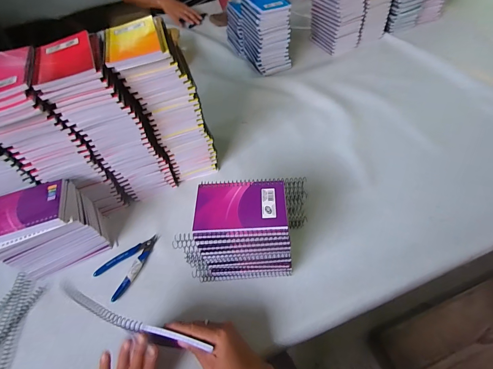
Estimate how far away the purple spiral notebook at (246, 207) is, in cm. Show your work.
Edge pixels: (194, 208), (285, 204)
Actual span parallel to the image plane ~ 13.1 cm
Span in the image = sqrt((285 - 194)**2 + (208 - 204)**2) = 91 px
Focal length ~ 280 px
Depth = focal length * actual span / span in the image = 280 * 13.1 / 91 = 40.3 cm
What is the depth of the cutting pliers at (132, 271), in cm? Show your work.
Edge pixels: (96, 276), (154, 234)
Actual span parallel to the image plane ~ 13.0 cm
Span in the image = sqrt((154 - 96)**2 + (276 - 234)**2) = 72 px
Depth = focal length * actual span / span in the image = 280 * 13.0 / 72 = 50.6 cm
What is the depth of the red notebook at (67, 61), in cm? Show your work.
Edge pixels: (33, 75), (93, 53)
Actual span parallel to the image plane ~ 9.4 cm
Span in the image = sqrt((93 - 33)**2 + (75 - 53)**2) = 64 px
Depth = focal length * actual span / span in the image = 280 * 9.4 / 64 = 41.1 cm
